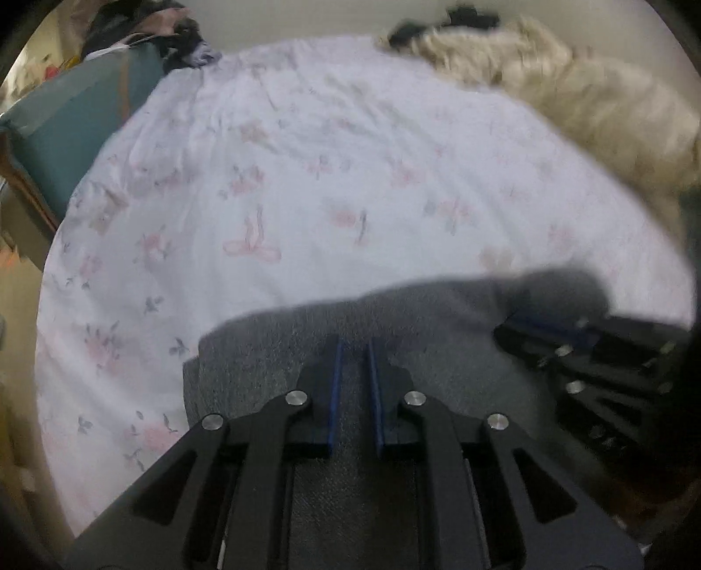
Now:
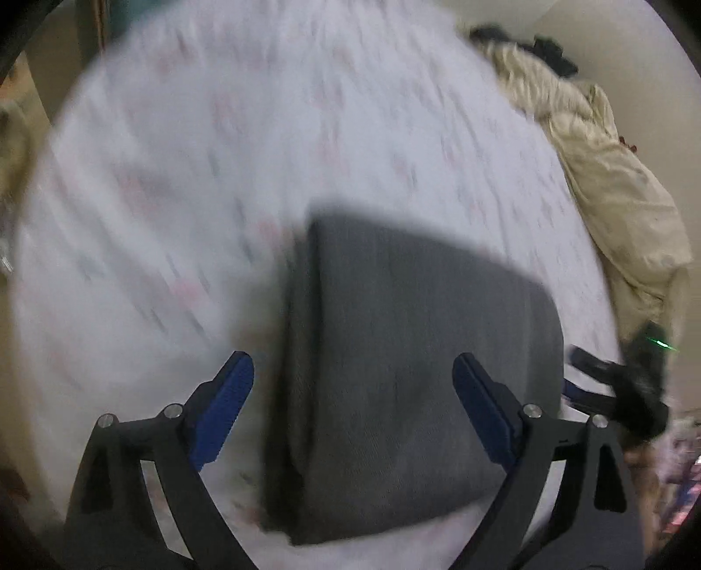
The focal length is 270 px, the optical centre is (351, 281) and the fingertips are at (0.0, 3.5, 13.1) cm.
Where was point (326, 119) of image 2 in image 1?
[247, 205]
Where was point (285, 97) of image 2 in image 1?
[203, 201]
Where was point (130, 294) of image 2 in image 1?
[116, 440]
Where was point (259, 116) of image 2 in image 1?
[182, 234]
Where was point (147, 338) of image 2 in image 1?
[133, 477]
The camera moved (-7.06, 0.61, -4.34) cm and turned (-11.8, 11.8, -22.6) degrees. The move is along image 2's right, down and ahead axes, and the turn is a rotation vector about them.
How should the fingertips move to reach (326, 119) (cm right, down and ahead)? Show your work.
Match in image 1: (247, 205)
Lens distortion: large, but it mostly cancels out here
Without the rotation = (247, 205) rotated by (11.8, -11.8, 22.6) degrees = (222, 74)
Disparity in x = 222 - 326 = -104 px
Pixels from centre = 222 - 351 = -129 px
Depth = (focal length × move right - pixels from centre × move ahead) / disparity = (270 × (-7.06) - (-129) × (-4.34)) / (-104) = (-1906.2 - 559.86) / (-104) = -2466.06 / (-104) = 23.7 cm
Right of the camera ≈ -2.6 cm
Down from the camera ≈ -16.4 cm
Offset = (right, down, depth) - fingertips = (-2.6, -16.4, 23.7) - (0.0, 3.5, 13.1) = (-2.6, -19.9, 10.6) cm
If I closed now, would that point be between the fingertips? no
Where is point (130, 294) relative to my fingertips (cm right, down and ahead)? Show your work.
Match in image 1: (116, 440)
Lens distortion: too large to triangulate
Depth by eye ≈ 12.2 cm
Right of the camera ≈ -13.3 cm
Down from the camera ≈ 0.8 cm
Offset = (right, down, depth) - fingertips = (-13.3, 0.8, 12.2) - (0.0, 3.5, 13.1) = (-13.3, -2.7, -0.9) cm
If I closed now, would that point be between the fingertips? no
